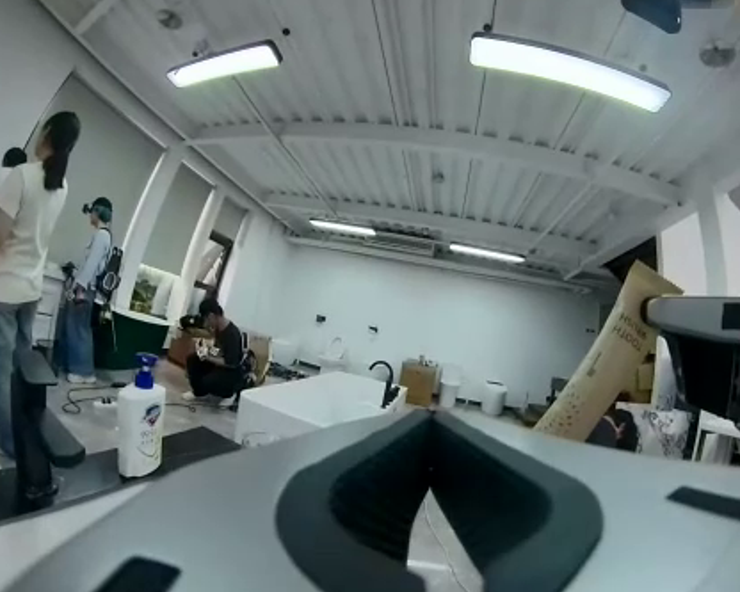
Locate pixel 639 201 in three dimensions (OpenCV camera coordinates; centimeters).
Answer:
(285.2, -103.1, 189.9)

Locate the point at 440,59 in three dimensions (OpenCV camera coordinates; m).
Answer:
(0.406, -1.634, 1.431)

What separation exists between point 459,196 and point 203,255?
13.233 feet

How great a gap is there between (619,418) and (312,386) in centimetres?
216.9

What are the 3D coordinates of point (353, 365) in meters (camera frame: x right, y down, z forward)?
(-0.316, 1.225, 4.755)

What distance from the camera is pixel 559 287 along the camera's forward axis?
3.94 metres

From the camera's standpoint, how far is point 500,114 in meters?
1.72

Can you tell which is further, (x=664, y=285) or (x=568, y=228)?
(x=568, y=228)

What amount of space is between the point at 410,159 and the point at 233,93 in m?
1.96

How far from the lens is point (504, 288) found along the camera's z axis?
4276 millimetres

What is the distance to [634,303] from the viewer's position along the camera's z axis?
5.44 inches

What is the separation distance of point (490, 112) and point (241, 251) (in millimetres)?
4250

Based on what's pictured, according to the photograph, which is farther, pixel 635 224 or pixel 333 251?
pixel 333 251

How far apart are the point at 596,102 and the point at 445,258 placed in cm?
346.6

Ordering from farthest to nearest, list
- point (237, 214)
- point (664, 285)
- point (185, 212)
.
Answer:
point (237, 214) > point (185, 212) > point (664, 285)

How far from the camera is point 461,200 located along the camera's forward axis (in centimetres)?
317.0

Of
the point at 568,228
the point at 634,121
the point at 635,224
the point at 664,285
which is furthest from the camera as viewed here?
the point at 568,228

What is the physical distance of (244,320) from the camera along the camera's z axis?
188.66 inches

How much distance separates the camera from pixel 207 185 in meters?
3.74

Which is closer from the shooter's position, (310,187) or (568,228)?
(568,228)

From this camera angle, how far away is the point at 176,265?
3.64 metres

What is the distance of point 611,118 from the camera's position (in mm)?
1262

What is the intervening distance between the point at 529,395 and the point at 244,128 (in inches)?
223.34
